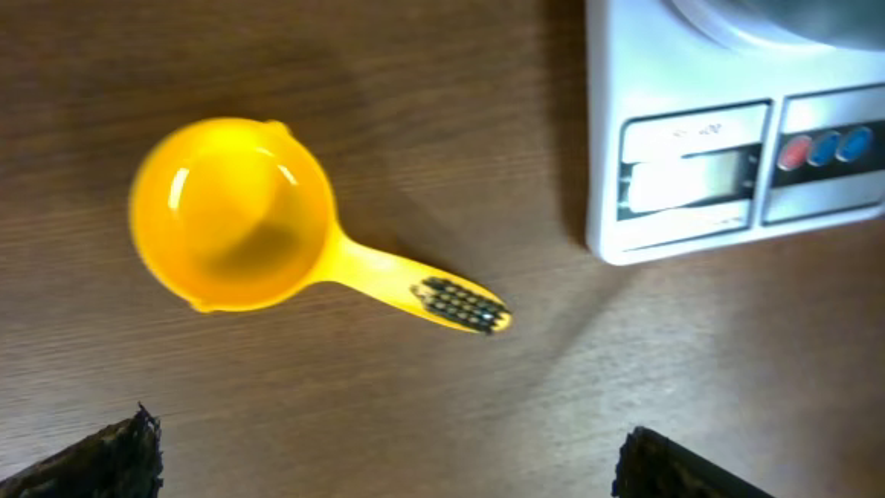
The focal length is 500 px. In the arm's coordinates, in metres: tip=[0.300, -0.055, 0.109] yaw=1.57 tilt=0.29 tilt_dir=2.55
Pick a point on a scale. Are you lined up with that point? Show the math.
Scale: at (737, 107)
Where the gripper would land: (349, 294)
Offset right in the image ≈ 0.157 m
Offset up in the image ≈ 0.078 m
Image right, in the arm's axes = (cos(yaw), sin(yaw)) = (cos(1.57), sin(1.57)) = (0.001, 1.000)
Image up, in the arm's axes = (-sin(yaw), cos(yaw)) = (-1.000, 0.001)
Move = offset right · image right + offset up · image up = 0.157 · (0.001, 1.000) + 0.078 · (-1.000, 0.001) = (-0.078, 0.157) m
Goal = tip + move = (0.300, -0.055) + (-0.078, 0.157) = (0.222, 0.102) m
Distance to move = √((-0.078)² + 0.157²) = 0.175 m
Lined up (within 0.02 m)? 0.175 ≥ 0.02, so no
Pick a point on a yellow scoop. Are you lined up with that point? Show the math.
Yellow scoop: at (238, 237)
Where the gripper would land: (349, 294)
Offset right in the image ≈ -0.044 m
Offset up in the image ≈ 0.025 m
Image right, in the arm's axes = (cos(yaw), sin(yaw)) = (cos(1.57), sin(1.57)) = (0.001, 1.000)
Image up, in the arm's axes = (-sin(yaw), cos(yaw)) = (-1.000, 0.001)
Move = offset right · image right + offset up · image up = -0.044 · (0.001, 1.000) + 0.025 · (-1.000, 0.001) = (-0.025, -0.044) m
Goal = tip + move = (0.300, -0.055) + (-0.025, -0.044) = (0.275, -0.099) m
Distance to move = √((-0.025)² + (-0.044)²) = 0.051 m
Lined up (within 0.02 m)? 0.051 ≥ 0.02, so no
